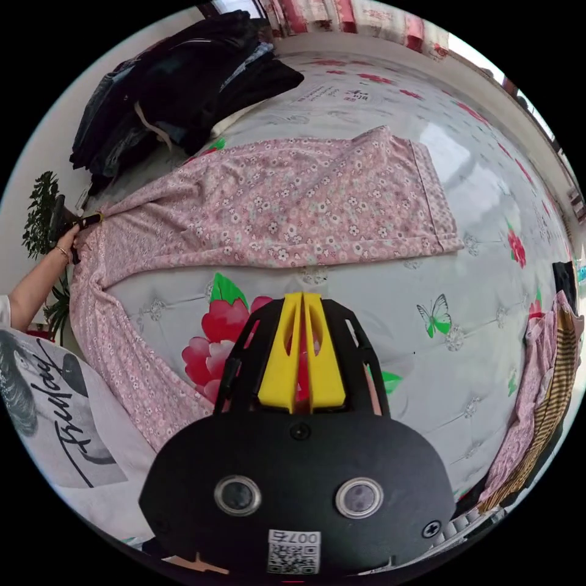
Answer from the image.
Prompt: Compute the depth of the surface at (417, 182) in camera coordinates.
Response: ~7.3 inches

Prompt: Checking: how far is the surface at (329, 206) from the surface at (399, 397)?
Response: ~9.9 inches

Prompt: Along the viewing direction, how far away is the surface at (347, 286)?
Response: ~7.2 inches

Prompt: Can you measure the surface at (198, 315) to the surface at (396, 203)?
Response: ~12.2 inches

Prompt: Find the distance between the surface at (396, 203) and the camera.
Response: ~7.4 inches

